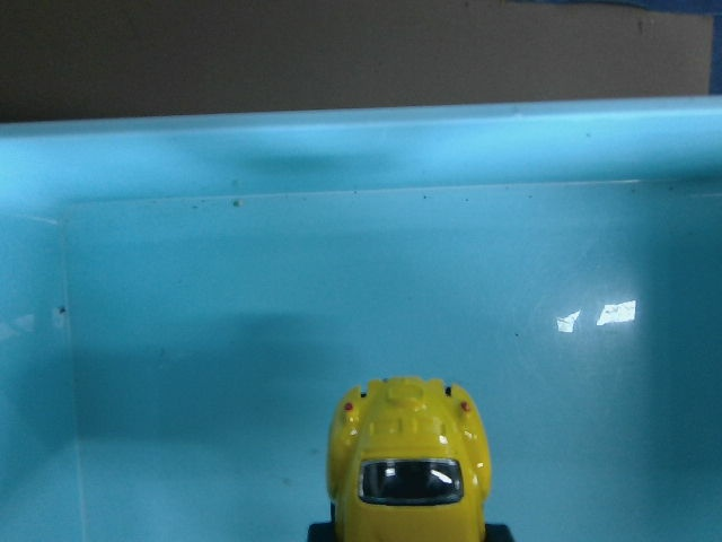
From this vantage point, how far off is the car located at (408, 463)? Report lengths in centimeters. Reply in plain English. The car located at (408, 463) has a depth from the camera of 12.5 cm.
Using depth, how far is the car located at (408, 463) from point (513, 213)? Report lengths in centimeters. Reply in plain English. Between the car located at (408, 463) and point (513, 213), the distance is 13.8 cm.
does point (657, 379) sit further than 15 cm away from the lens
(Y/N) Y
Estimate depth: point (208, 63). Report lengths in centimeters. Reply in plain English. Point (208, 63) sits 22.6 cm from the camera.
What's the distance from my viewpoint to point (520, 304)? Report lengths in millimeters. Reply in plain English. Point (520, 304) has a depth from the camera of 232 mm.
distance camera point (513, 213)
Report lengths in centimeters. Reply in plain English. Along the camera's viewing axis, point (513, 213) is 22.9 cm out.
